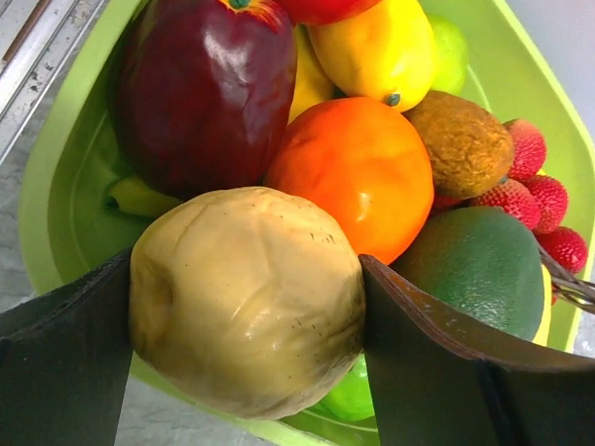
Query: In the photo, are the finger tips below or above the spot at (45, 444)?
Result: Above.
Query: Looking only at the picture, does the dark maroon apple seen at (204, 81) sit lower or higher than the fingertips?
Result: Higher.
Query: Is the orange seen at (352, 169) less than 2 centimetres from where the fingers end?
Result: No.
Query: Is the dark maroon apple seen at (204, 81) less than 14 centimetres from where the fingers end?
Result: Yes.
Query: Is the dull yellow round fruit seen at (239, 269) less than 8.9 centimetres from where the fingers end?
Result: Yes.
